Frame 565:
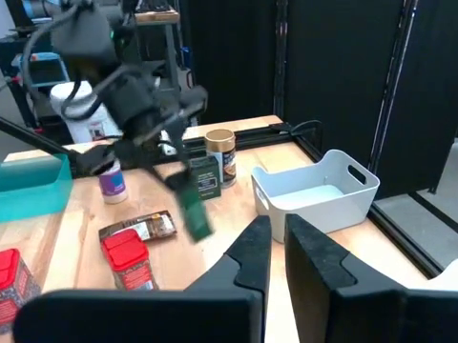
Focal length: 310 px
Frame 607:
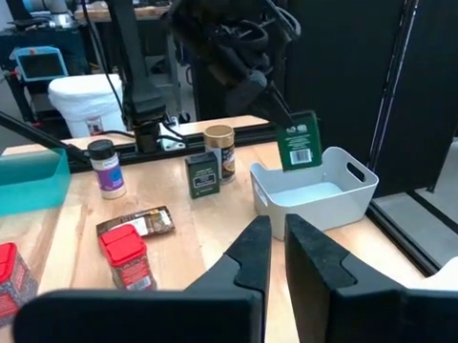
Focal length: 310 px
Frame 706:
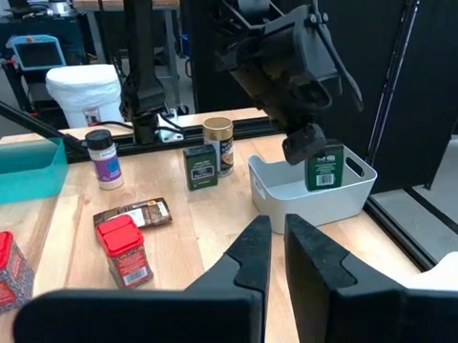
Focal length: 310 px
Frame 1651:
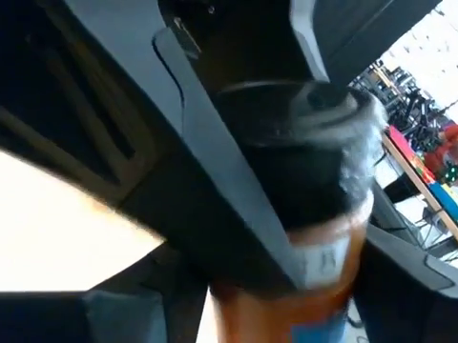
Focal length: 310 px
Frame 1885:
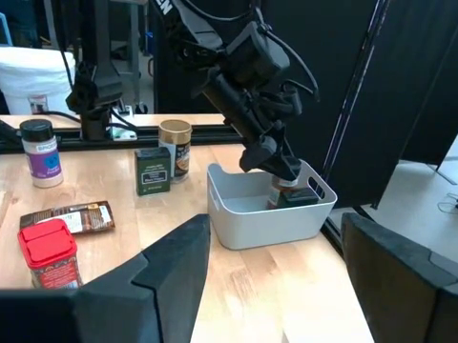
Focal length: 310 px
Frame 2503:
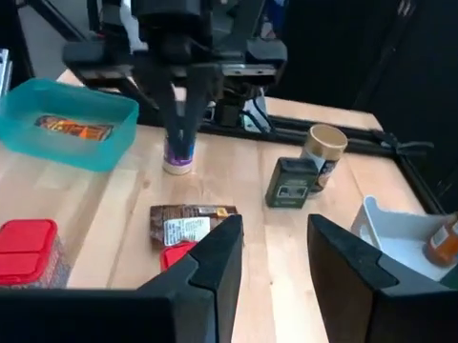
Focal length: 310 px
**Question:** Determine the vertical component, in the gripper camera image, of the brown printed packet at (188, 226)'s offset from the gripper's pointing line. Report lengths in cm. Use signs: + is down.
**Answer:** 15.4

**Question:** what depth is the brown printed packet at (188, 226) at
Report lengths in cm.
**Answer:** 41.0

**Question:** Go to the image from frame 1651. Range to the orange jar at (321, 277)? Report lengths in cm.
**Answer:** 7.4

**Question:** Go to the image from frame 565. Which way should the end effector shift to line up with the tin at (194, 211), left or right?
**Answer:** left

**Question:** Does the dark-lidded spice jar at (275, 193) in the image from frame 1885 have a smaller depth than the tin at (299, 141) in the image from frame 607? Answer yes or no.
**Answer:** no

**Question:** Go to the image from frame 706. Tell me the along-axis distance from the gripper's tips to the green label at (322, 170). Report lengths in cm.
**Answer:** 38.3

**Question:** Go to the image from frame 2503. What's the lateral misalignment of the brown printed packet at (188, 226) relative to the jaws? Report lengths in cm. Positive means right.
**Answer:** -8.8

